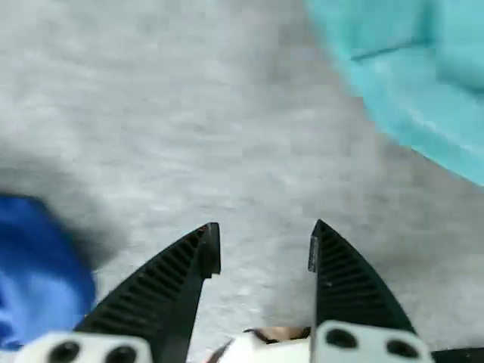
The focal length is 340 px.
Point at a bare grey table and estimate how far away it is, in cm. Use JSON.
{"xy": [190, 113], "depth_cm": 17.0}
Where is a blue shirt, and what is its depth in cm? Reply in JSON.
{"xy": [38, 265], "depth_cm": 18.6}
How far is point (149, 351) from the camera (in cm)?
7.2
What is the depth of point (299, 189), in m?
0.192
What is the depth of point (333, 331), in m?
0.077
